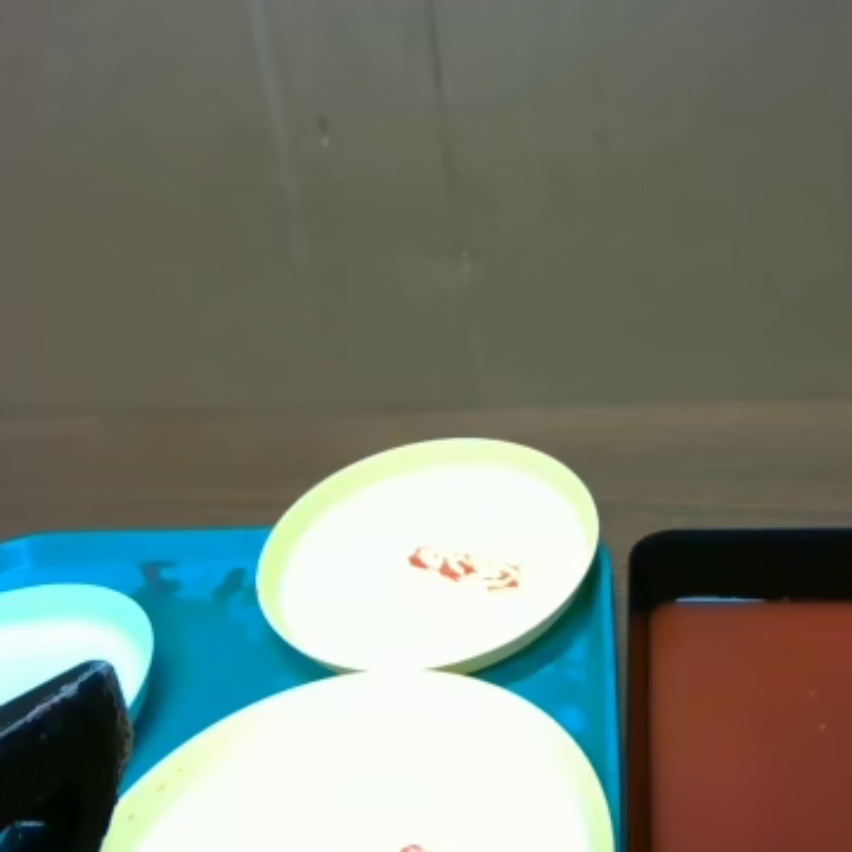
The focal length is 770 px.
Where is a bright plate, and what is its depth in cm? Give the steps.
Location: (379, 760)
Edge pixels: (162, 762), (585, 762)
Span in pixels = 585 - 162 = 423 px
Actual span ≈ 16.6 cm
Depth = focal length · actual span / span in pixels = 770 · 16.6 / 423 = 30.2 cm
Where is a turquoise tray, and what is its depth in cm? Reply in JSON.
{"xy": [183, 569], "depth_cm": 47.2}
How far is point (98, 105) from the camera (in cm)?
63.2
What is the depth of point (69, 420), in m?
0.744
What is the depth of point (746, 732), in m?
0.307
